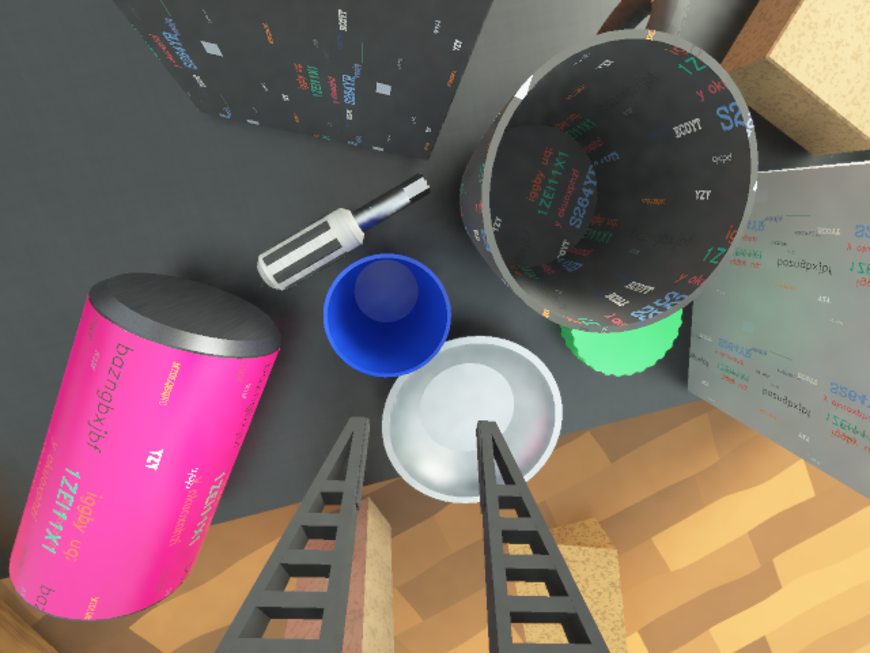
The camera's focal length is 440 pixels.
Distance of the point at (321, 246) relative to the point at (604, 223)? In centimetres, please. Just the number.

12.5

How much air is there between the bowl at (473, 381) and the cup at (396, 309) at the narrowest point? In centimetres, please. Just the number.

1.0

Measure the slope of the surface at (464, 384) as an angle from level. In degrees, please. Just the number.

0

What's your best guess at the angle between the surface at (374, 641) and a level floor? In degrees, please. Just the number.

90

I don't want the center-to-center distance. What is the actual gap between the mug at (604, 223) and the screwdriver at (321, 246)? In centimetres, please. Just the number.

1.3

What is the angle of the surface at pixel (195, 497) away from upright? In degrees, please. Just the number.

37

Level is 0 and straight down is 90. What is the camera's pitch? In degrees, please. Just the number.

73

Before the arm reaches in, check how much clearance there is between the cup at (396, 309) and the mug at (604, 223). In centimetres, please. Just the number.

1.7

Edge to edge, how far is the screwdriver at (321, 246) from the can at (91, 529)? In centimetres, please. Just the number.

1.1

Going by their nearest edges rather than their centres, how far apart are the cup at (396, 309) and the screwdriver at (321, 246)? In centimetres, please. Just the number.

0.7

